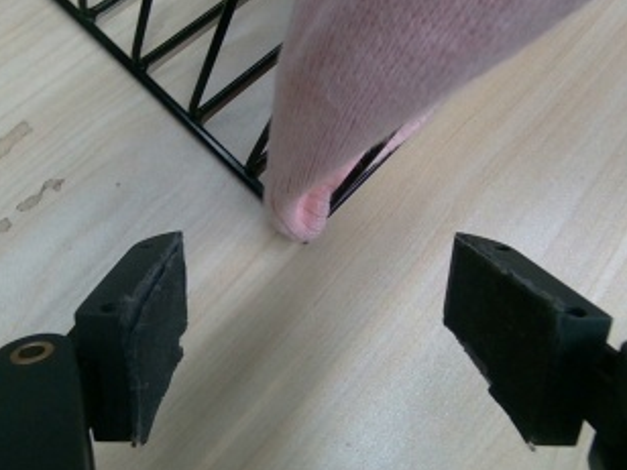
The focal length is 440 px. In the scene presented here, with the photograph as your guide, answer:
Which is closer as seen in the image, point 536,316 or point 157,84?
point 536,316

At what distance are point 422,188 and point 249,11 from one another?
10.8 cm

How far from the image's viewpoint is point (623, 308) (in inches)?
7.30

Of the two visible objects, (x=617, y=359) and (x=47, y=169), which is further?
(x=47, y=169)

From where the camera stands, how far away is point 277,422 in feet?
0.492

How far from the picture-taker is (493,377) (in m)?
0.088

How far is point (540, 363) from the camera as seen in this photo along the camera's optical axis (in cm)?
7.6

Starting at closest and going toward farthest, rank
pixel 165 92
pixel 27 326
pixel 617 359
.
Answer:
pixel 617 359
pixel 27 326
pixel 165 92

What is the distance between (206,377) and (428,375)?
80 millimetres

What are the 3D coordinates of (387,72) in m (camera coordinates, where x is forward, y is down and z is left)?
(0.078, -0.029, -0.013)

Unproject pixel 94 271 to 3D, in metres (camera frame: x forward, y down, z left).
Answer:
(0.151, 0.013, 0.078)

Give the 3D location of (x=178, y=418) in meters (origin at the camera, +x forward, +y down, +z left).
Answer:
(0.144, 0.062, 0.046)

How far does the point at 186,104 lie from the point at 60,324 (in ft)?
0.314

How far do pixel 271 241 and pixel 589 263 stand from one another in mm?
130

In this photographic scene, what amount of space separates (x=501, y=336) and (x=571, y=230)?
12.8 cm

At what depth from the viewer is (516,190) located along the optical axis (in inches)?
7.54

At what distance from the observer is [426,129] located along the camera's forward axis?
0.630ft

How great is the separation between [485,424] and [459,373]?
0.064ft

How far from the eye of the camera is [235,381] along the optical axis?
0.151m

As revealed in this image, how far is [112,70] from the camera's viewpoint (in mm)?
173

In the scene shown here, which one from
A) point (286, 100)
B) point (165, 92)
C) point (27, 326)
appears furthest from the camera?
point (165, 92)

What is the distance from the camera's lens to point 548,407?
0.247 ft
